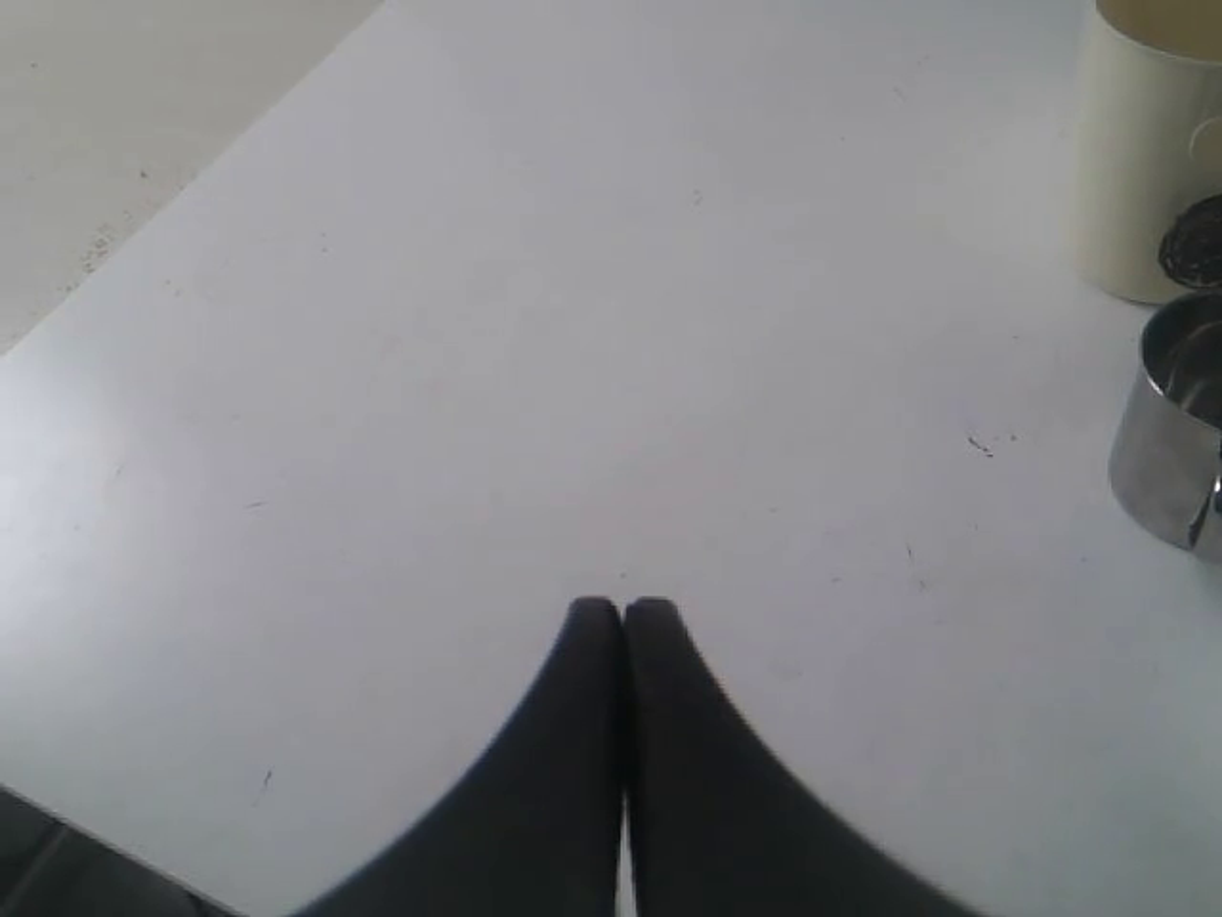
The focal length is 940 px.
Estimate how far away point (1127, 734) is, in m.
0.349
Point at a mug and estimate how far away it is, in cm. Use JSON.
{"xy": [1169, 440], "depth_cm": 36.2}
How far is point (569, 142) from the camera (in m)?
0.690
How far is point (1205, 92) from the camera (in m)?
0.385
